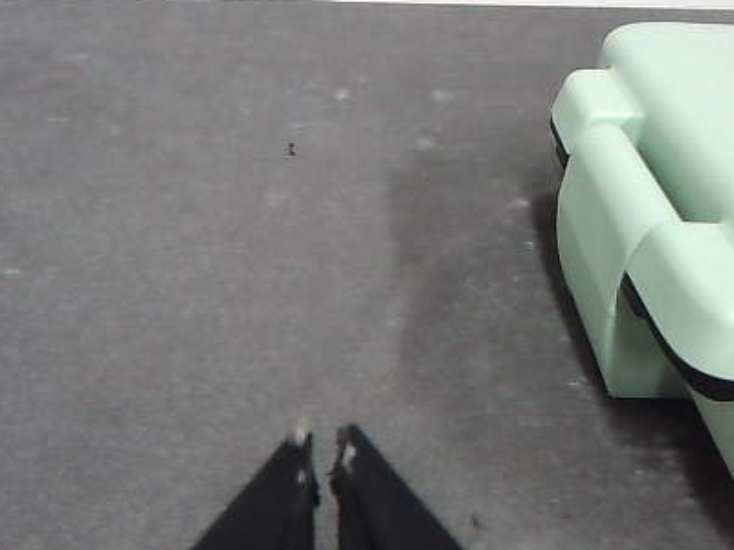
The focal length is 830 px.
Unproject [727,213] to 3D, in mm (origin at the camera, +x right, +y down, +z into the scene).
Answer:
(108, -19, 257)

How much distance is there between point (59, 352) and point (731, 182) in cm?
24.1

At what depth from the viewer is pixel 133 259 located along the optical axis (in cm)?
36.5

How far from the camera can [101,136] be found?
46.3cm

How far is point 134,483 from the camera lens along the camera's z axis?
26.4cm

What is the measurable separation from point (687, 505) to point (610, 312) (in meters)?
0.07

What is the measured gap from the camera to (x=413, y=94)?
53.1 cm

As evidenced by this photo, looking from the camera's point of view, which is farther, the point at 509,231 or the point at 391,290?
the point at 509,231

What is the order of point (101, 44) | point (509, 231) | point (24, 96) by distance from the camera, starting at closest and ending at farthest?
point (509, 231), point (24, 96), point (101, 44)

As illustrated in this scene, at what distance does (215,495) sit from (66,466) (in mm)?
50

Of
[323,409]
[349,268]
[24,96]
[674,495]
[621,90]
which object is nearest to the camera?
[674,495]

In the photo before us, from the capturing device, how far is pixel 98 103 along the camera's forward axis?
1.644 ft

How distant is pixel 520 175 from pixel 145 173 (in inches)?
7.77

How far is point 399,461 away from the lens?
27.8 cm

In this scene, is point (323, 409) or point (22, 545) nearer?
point (22, 545)

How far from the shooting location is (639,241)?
265 mm

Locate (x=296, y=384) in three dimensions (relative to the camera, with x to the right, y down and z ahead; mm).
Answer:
(-26, 40, 305)

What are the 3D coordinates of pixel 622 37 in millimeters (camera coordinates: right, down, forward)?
(112, -104, 370)

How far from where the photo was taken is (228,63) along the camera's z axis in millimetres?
566

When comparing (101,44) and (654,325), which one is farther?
(101,44)

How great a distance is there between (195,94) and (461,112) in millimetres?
166

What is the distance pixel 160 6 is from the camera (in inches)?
26.15

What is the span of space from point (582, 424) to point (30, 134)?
33.8 centimetres
